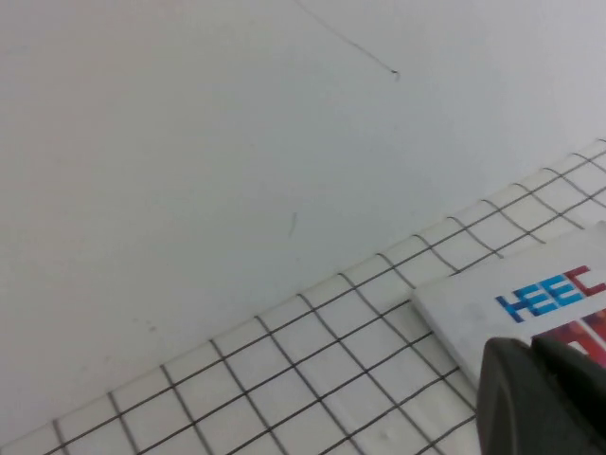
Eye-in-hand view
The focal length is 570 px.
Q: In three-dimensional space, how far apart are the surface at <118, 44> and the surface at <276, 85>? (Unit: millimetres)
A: 126 millimetres
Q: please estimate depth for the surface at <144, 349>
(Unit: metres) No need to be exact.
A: 0.54 metres
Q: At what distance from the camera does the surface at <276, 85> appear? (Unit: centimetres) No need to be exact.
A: 44 centimetres
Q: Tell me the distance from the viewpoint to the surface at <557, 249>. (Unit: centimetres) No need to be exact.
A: 65 centimetres
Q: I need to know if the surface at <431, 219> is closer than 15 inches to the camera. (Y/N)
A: N
